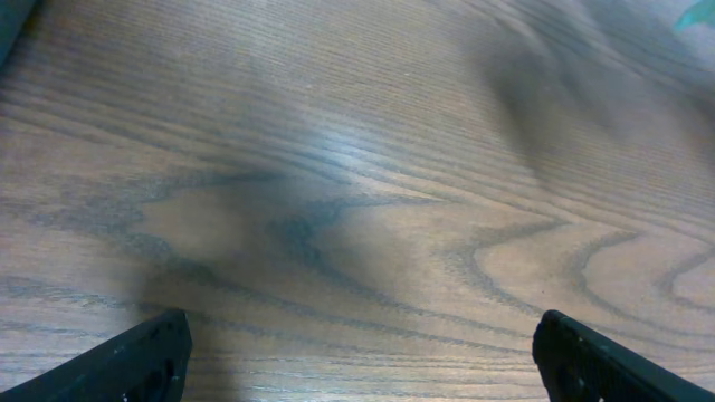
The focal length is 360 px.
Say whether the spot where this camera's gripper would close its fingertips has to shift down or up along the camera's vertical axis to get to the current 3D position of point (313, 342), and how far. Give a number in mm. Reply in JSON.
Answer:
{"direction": "down", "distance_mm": 40}

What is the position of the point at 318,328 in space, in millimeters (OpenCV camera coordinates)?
(-22, 68, 193)

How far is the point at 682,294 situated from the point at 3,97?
0.479 m

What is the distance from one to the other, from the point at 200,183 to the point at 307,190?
0.192 ft

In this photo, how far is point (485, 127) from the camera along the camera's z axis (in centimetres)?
28.2

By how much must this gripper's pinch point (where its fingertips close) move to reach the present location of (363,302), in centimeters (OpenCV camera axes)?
(0.3, 2.3, 11.1)

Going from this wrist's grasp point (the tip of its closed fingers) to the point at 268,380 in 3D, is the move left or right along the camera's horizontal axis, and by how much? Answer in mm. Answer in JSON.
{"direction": "left", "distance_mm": 44}

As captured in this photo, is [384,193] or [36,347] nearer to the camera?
[36,347]

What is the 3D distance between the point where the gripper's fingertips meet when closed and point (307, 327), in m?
0.105

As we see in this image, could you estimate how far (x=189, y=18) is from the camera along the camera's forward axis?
22.3cm

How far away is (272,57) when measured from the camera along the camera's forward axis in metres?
0.235

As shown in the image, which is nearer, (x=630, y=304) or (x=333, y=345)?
(x=333, y=345)

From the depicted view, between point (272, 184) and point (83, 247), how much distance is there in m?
0.094

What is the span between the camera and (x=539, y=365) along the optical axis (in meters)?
0.094

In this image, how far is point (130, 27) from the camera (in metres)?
0.208

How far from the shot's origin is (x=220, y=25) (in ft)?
0.753

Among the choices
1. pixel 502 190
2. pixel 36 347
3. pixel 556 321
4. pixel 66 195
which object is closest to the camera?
pixel 556 321

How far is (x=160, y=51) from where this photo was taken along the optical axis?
21.0 centimetres

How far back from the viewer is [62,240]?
0.165 meters

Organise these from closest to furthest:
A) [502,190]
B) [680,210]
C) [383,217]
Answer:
[383,217] → [502,190] → [680,210]

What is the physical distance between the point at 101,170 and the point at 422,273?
184 millimetres

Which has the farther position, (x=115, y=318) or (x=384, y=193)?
(x=384, y=193)

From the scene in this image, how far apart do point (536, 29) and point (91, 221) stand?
0.391 metres

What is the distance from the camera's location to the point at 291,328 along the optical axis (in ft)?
0.617

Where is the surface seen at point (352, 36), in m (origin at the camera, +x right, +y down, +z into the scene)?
(-0.006, -0.121, 0.265)

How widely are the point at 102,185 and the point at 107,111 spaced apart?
0.138 feet

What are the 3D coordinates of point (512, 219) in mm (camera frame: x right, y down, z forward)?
(110, 13, 263)
